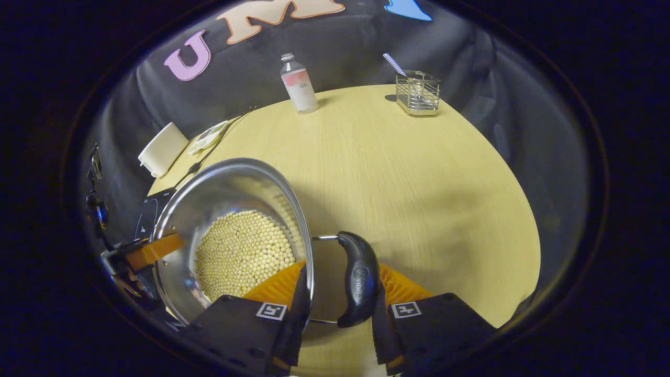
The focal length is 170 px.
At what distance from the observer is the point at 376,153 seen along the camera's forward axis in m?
0.250

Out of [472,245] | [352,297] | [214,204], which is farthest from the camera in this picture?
[214,204]

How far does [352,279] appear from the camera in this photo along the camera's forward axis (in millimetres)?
98

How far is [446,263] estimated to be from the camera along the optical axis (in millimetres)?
141

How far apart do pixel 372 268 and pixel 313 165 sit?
7.91 inches

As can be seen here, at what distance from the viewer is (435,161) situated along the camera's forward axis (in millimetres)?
222

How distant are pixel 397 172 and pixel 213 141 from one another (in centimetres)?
52.8

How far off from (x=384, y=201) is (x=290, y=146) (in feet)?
0.685

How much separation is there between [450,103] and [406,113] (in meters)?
0.357

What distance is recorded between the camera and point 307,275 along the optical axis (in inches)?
3.92

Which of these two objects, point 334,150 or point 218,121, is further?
point 218,121

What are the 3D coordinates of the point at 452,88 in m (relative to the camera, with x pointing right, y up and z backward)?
(0.412, 0.425, -0.362)

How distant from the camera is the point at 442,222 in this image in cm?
17.0

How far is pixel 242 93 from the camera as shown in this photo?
1.396 ft

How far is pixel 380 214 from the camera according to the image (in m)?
0.193

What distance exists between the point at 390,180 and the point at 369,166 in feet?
0.133

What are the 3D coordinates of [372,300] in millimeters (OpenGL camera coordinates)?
(22, -76, -83)

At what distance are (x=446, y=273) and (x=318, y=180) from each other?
21.8 cm

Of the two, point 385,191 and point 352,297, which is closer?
point 352,297

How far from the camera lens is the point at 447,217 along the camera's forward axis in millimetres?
172

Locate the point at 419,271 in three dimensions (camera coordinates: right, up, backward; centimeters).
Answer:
(8.9, -9.4, -14.5)

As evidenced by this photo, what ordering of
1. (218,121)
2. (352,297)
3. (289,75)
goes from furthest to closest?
(218,121)
(289,75)
(352,297)
